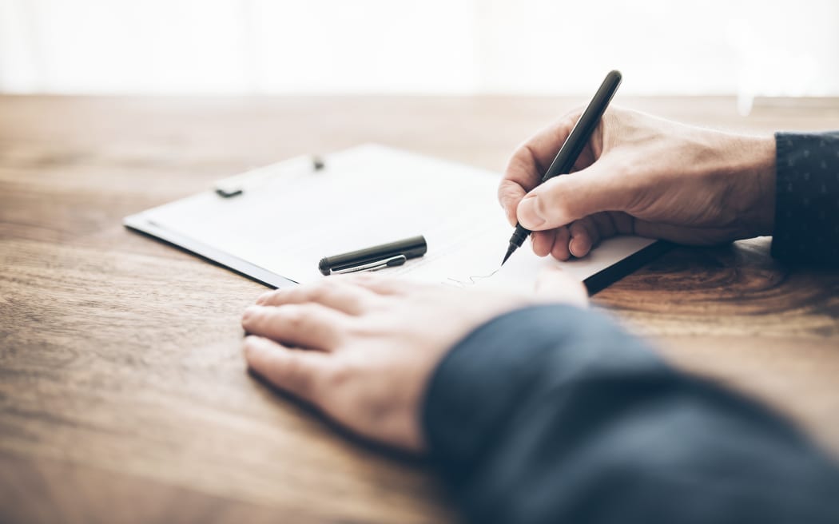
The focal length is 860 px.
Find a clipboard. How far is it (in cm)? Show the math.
Pixel: (367, 216)
Edges: (123, 220), (665, 245)
Apparent span = √((665 - 123)² + (245 - 220)²) = 543 px
Real span ≈ 31.2 cm
Depth = focal length · real span / apparent span = 860 · 31.2 / 543 = 49.4 cm
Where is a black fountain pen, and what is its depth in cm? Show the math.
Pixel: (573, 145)
Edges: (501, 264), (618, 71)
Apparent span = √((618 - 501)² + (264 - 71)²) = 226 px
Real span ≈ 12.1 cm
Depth = focal length · real span / apparent span = 860 · 12.1 / 226 = 46.0 cm
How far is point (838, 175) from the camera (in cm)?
42.2
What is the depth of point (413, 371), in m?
0.31
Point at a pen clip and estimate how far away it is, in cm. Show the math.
Pixel: (372, 265)
Edges: (329, 273), (407, 258)
Apparent span = √((407 - 329)² + (273 - 258)²) = 79 px
Real span ≈ 4.0 cm
Depth = focal length · real span / apparent span = 860 · 4.0 / 79 = 43.5 cm
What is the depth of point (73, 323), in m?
0.39
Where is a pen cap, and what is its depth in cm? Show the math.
Pixel: (374, 254)
Edges: (318, 266), (426, 243)
Apparent span = √((426 - 318)² + (266 - 243)²) = 110 px
Real span ≈ 5.6 cm
Depth = focal length · real span / apparent span = 860 · 5.6 / 110 = 43.8 cm
